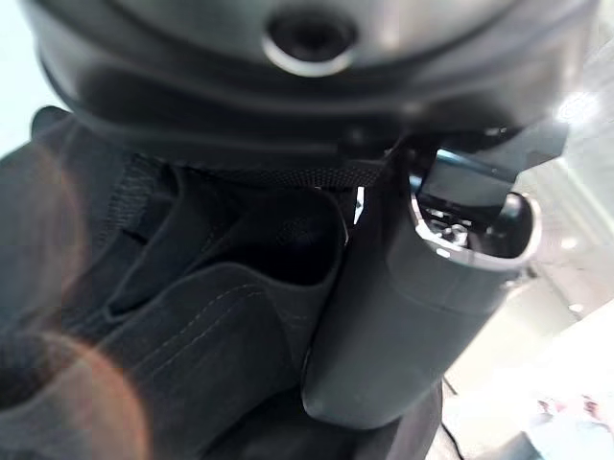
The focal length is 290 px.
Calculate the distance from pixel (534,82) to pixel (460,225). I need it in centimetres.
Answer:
Best guess: 2.7cm.
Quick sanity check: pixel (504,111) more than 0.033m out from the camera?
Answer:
Yes.
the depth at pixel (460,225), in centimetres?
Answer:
That's 6.0cm.
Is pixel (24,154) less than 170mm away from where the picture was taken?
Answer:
Yes.
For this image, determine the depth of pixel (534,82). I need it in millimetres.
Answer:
It's roughly 44mm from the lens.
